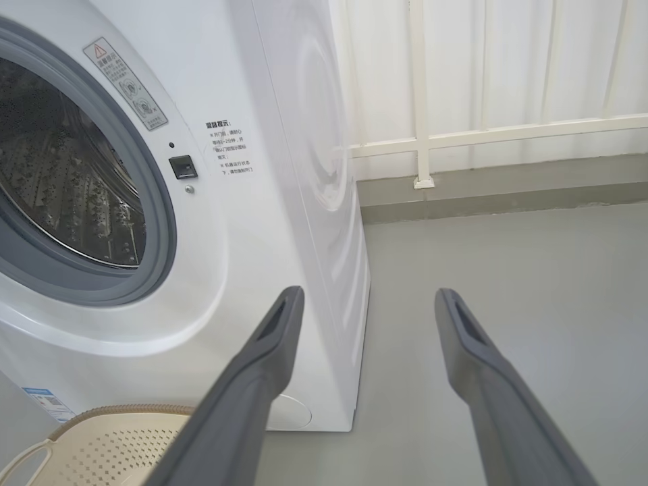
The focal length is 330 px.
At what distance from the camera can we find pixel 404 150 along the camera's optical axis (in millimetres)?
984

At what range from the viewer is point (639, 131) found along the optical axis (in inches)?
35.84

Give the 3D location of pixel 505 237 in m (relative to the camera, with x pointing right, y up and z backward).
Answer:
(0.484, 0.014, -0.830)

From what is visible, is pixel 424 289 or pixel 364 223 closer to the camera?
pixel 424 289

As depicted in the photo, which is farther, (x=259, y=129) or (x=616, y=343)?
(x=616, y=343)

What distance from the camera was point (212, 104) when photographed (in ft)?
0.88

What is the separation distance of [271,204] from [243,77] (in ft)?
0.35

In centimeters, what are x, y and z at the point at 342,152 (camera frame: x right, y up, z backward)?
(3.2, 15.0, -54.2)

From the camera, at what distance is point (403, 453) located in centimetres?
46.8

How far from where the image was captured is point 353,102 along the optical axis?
96.4cm

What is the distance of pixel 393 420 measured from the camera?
1.680 feet

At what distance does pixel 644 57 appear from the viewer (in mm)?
770

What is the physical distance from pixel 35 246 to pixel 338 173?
44.1 cm

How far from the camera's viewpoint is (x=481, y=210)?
0.95 m

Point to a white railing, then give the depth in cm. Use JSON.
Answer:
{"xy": [534, 127], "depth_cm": 88.2}

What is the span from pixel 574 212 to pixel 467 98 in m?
0.45

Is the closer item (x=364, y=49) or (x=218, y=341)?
(x=218, y=341)

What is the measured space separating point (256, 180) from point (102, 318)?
1.108 ft
